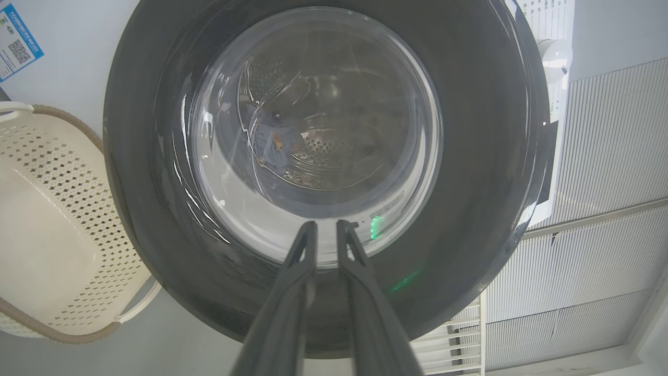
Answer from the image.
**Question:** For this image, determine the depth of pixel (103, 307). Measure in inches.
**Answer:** 13.4 inches

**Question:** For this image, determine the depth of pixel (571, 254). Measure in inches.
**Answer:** 44.3 inches

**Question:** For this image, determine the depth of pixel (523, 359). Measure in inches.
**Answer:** 59.2 inches

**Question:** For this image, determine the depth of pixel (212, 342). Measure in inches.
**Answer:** 24.2 inches

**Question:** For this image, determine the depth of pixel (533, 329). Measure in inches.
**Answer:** 54.2 inches

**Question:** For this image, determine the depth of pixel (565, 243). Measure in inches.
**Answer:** 43.4 inches

